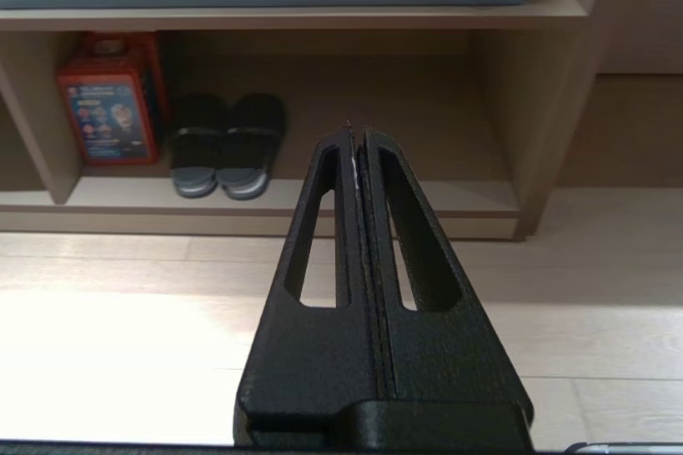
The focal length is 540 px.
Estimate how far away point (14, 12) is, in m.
0.717
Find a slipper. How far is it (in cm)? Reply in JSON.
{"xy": [253, 136], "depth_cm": 101.4}
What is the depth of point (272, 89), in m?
1.186
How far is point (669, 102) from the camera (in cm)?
122.0
